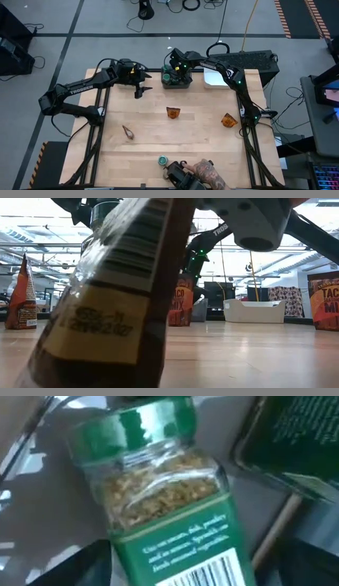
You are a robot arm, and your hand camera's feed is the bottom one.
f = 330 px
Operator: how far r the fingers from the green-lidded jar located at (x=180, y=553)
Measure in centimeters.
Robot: 0.8 cm.
